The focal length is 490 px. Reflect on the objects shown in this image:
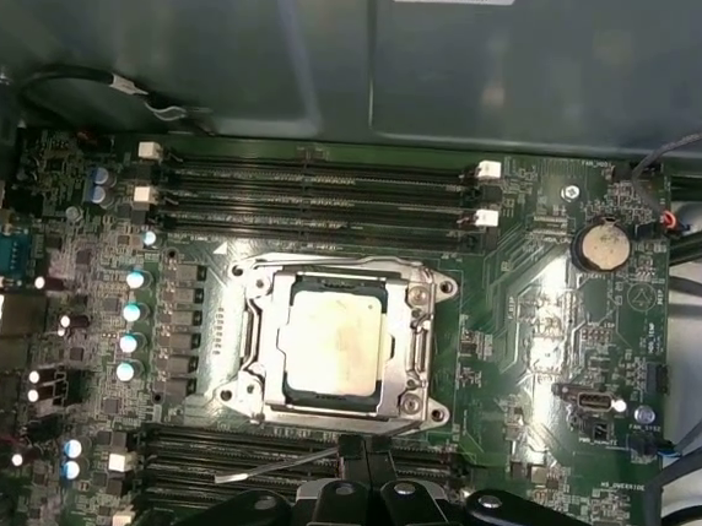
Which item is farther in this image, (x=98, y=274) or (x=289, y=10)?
(x=98, y=274)

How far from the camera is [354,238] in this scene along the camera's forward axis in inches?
8.55

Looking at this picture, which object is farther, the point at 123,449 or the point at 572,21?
the point at 123,449

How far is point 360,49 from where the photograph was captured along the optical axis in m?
0.149

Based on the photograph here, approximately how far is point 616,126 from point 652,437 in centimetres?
13.1

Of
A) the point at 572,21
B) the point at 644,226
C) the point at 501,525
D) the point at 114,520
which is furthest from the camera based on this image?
the point at 644,226

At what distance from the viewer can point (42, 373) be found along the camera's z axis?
0.690 feet

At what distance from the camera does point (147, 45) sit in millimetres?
159

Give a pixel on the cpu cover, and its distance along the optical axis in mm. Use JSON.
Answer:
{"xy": [421, 336], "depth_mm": 210}

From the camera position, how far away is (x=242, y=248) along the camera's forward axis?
0.728ft

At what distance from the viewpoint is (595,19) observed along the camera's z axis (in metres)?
0.126

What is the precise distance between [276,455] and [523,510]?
0.438 ft

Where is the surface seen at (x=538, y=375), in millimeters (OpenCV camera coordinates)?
(81, 49, 214)

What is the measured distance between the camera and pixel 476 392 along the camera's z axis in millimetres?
214

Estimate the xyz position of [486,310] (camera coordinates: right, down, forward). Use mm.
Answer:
(60, 21, 217)

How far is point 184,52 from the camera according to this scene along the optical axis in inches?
6.37

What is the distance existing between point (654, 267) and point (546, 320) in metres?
0.053

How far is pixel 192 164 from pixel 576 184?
0.174m
